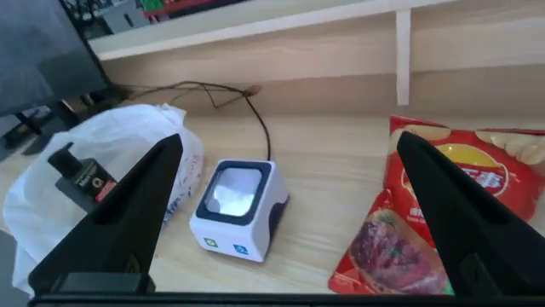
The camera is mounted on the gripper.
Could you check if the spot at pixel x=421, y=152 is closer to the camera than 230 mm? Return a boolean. true
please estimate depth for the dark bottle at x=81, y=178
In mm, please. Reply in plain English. The dark bottle at x=81, y=178 sits about 455 mm away.
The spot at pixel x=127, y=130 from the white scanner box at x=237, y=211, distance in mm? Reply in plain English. Roughly 334 mm in a straight line.
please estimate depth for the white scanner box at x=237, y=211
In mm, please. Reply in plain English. The camera is 336 mm from the white scanner box at x=237, y=211.
